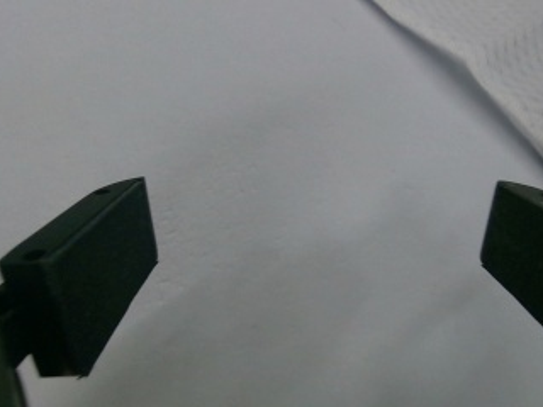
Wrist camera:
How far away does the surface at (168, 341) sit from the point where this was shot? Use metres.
0.124m
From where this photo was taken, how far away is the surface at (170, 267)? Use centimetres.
13.5cm
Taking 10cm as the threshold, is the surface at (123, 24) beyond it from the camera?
Yes
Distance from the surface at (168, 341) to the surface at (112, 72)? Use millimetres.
127mm
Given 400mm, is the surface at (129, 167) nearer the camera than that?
Yes
